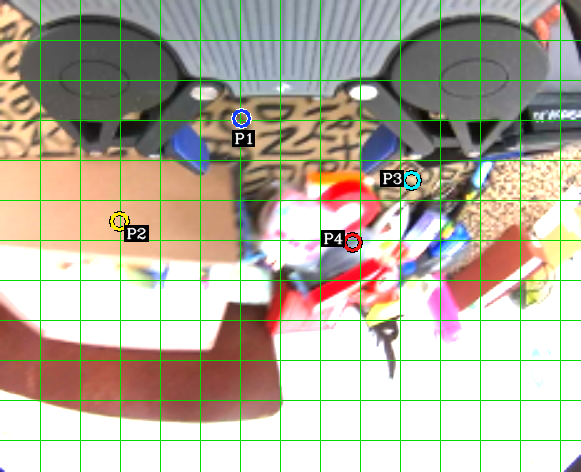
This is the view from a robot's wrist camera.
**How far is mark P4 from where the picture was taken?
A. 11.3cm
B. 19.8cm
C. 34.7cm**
C

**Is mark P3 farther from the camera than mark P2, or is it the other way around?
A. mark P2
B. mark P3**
B

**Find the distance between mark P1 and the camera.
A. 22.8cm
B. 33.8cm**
A

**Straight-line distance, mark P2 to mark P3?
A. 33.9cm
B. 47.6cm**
A

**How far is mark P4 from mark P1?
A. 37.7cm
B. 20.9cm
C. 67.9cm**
B

